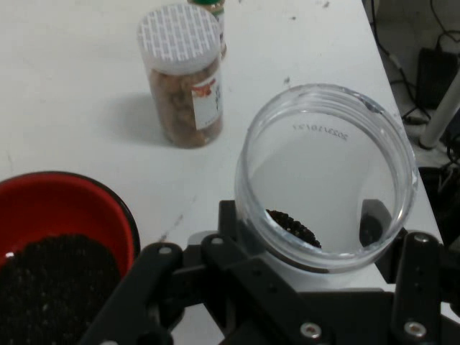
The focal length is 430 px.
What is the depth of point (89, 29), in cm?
51.5
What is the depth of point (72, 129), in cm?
44.1
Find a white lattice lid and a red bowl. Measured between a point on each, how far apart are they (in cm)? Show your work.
White lattice lid: at (177, 35), depth ≈ 33.6 cm
Red bowl: at (45, 204), depth ≈ 35.2 cm
Offset across the image ≈ 17.0 cm
Depth offset = 35.2 - 33.6 = 1.6 cm
Total distance = sqrt(offset across the image^2 + depth offset^2) = sqrt(17.0^2 + 1.6^2) = 17.1 cm
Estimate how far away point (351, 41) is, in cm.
49.5
